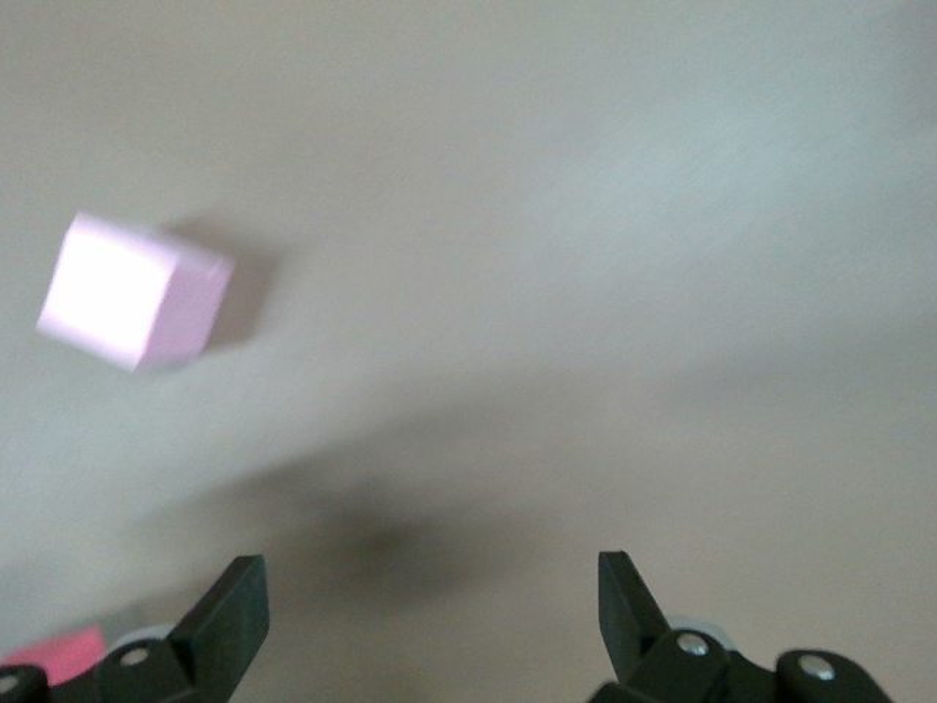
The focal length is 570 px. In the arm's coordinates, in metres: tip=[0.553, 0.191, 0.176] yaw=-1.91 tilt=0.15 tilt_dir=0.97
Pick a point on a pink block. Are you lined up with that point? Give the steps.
Pink block: pixel (135, 296)
Spot straight below the gripper: (495, 429)
Gap right in the picture: about -0.184 m
Gap up in the picture: about 0.083 m
Picture right, in the arm's axes = (cos(yaw), sin(yaw)) = (cos(-1.91), sin(-1.91)) = (-0.333, -0.943)
Picture up, in the arm's axes = (-sin(yaw), cos(yaw)) = (0.943, -0.333)
Move = gap right * picture right + gap up * picture up = -0.184 * (-0.333, -0.943) + 0.083 * (0.943, -0.333) = (0.140, 0.146) m
Goal = tip + move = (0.553, 0.191) + (0.140, 0.146) = (0.693, 0.337) m
Length of the move = sqrt(0.140^2 + 0.146^2) = 0.202 m
Lined up (within 0.02 m)? 0.202 >= 0.02, so no
